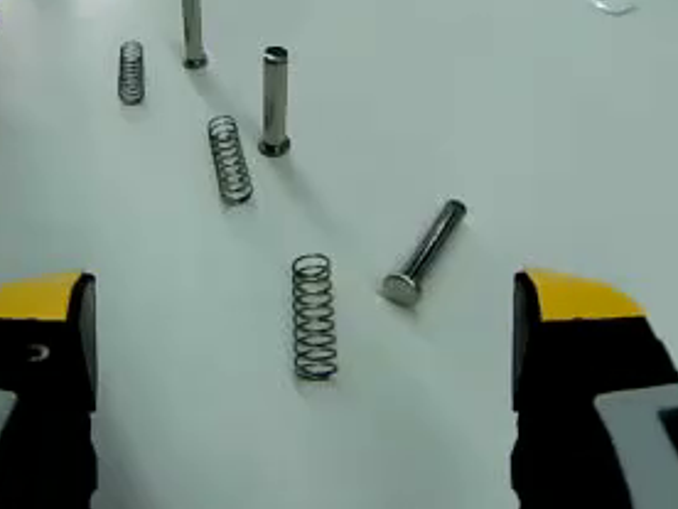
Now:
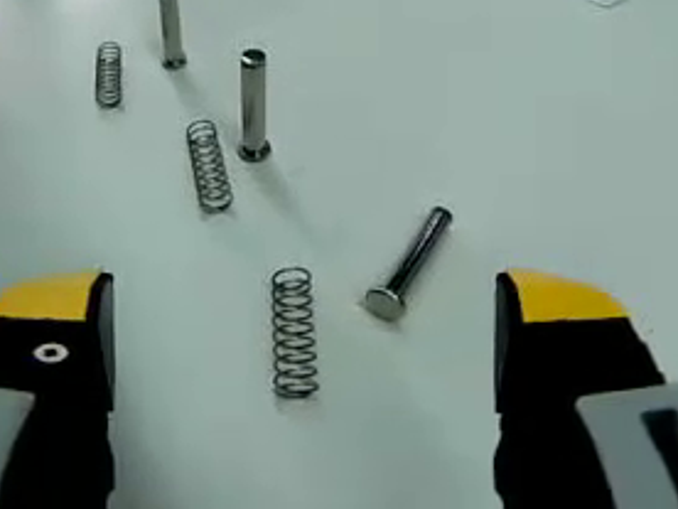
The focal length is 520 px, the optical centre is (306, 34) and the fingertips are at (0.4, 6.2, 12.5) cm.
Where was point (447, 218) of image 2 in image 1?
[461, 210]
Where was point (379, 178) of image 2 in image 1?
[395, 172]
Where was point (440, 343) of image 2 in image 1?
[455, 328]
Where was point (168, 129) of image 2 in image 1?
[189, 124]
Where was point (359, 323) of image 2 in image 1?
[377, 308]
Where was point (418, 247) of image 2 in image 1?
[434, 237]
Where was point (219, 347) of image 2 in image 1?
[239, 332]
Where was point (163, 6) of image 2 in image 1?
[185, 7]
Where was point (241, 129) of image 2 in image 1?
[262, 124]
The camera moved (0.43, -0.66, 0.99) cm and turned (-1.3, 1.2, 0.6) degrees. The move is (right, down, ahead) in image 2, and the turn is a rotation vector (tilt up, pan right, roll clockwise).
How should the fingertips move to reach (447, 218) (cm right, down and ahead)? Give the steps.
In image 1: (461, 210)
Lens distortion: significant, but it mostly cancels in the depth
Without the rotation = (461, 210) rotated by (1.3, -1.2, -0.6) degrees = (450, 194)
Disparity in y = 194 - 218 = -24 px
Pixels from centre = 194 - 34 = 160 px
Depth = (focal length * move down - pixels from centre * move ahead) / disparity = (520 * (-0.66) - 160 * 0.99) / (-24) = (-343.2 - 158.4) / (-24) = -501.6 / (-24) = 20.9 cm
Right of the camera ≈ 6.1 cm
Down from the camera ≈ 7.9 cm
From the fingertips = (right, down, depth) - fingertips = (6.1, 7.9, 20.9) - (0.4, 6.2, 12.5) = (5.7, 1.7, 8.4) cm
Would closing now pinch that exact spot? no
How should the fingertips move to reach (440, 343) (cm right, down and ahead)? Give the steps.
In image 1: (455, 328)
Lens distortion: too large to triangulate
Estimated depth ≈ 16.8 cm
Right of the camera ≈ 5.1 cm
Down from the camera ≈ 11.7 cm
From the fingertips = (right, down, depth) - fingertips = (5.1, 11.7, 16.8) - (0.4, 6.2, 12.5) = (4.7, 5.5, 4.3) cm
Would closing now pinch that exact spot? no
